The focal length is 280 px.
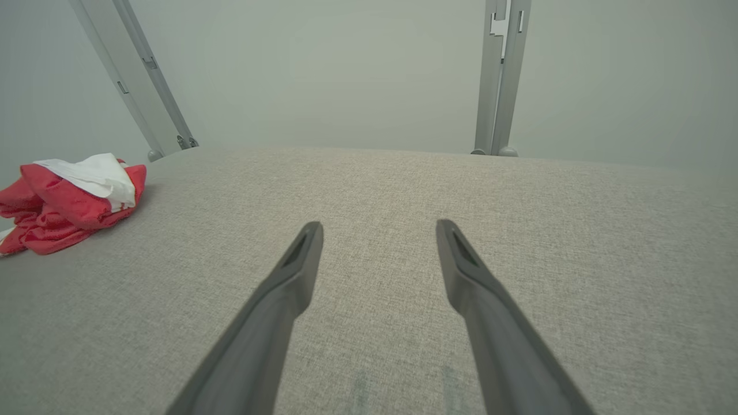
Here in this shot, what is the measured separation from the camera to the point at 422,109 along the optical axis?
23.21 inches

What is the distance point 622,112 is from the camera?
1.530 ft

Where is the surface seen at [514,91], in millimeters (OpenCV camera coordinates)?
(266, -207, 512)

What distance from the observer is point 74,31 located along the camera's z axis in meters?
0.638

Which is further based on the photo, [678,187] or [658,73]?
[658,73]

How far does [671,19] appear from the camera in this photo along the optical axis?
0.386 metres

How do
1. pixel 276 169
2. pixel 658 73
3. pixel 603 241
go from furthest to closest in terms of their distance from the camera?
1. pixel 658 73
2. pixel 276 169
3. pixel 603 241

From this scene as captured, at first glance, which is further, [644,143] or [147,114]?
[147,114]

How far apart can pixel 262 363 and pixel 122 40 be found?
40.99 inches

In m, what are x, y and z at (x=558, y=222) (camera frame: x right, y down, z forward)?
(0.153, 0.013, 0.226)

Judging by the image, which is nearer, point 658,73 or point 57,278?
point 57,278

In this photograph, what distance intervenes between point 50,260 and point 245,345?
14.83 inches

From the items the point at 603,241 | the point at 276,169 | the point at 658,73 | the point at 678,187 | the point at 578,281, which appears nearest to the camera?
the point at 578,281

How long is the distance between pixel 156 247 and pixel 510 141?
0.589 m

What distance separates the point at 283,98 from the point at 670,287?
0.739 meters

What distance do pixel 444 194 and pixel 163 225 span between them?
291 mm

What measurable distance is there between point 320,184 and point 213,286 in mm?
149

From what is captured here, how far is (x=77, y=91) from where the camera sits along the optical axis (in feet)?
2.176

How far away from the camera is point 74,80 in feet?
2.147

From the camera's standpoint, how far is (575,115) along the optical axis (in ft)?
1.626

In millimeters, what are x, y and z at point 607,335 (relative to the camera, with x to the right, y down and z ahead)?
(132, 71, 151)

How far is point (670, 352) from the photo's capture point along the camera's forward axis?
0.139m

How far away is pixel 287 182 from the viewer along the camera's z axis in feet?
1.089
